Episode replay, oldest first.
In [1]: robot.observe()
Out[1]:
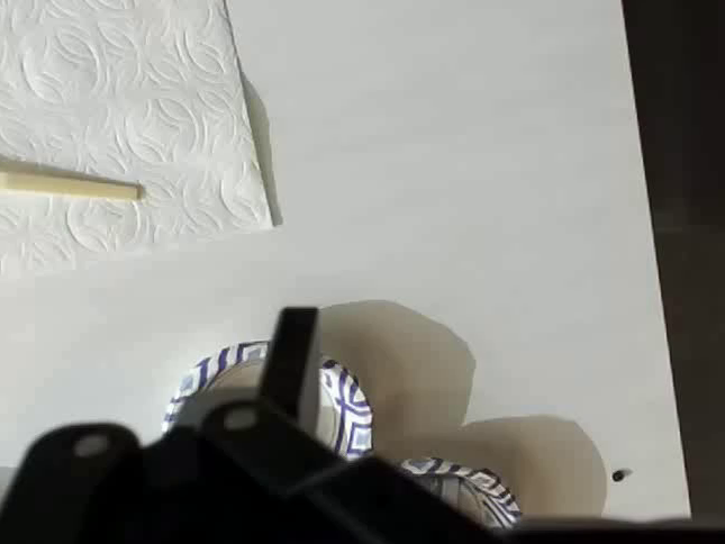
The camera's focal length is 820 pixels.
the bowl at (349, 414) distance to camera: 60.2 centimeters
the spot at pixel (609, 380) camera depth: 65.0 centimeters
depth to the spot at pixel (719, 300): 148.2 centimeters
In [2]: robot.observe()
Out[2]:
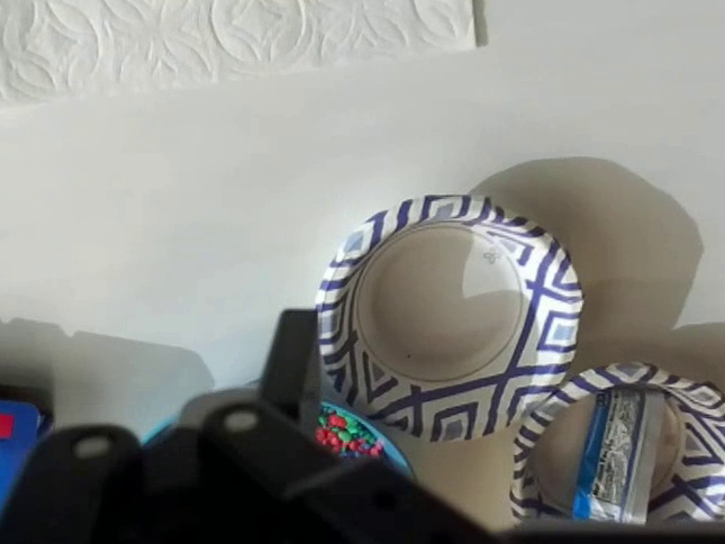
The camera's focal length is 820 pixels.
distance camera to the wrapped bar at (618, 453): 50.5 centimeters
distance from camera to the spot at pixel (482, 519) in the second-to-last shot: 66.1 centimeters
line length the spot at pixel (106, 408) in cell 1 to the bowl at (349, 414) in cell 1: 17.7 centimeters
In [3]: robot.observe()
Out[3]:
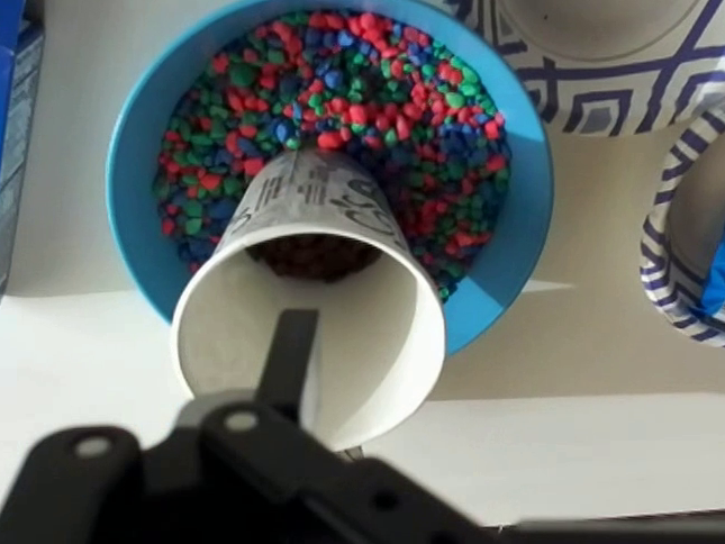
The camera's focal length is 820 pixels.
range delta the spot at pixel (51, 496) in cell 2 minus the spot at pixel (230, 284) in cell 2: -37.8 centimeters
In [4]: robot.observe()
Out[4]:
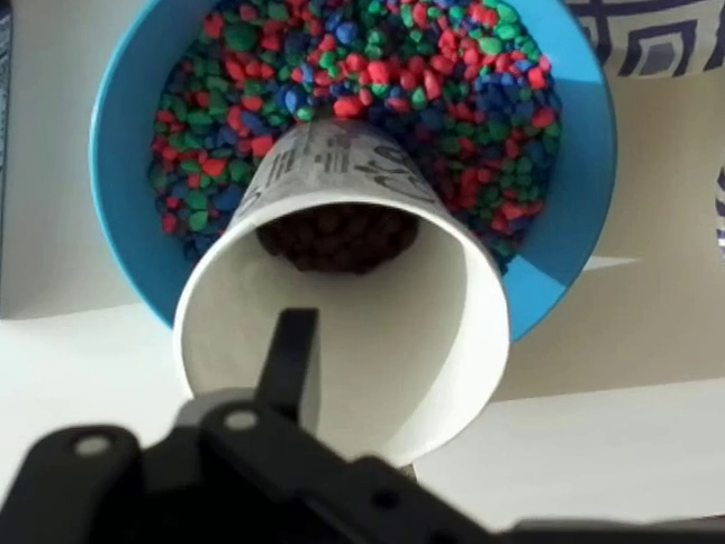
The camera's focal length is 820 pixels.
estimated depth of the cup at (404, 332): 28.0 centimeters
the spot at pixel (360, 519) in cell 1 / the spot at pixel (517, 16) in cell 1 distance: 53.0 centimeters
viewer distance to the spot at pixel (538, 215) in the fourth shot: 31.4 centimeters
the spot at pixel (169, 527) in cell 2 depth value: 11.3 centimeters
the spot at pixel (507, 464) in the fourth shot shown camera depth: 43.5 centimeters
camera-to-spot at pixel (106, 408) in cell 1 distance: 60.9 centimeters
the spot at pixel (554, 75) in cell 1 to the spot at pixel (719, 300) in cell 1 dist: 105.5 centimeters
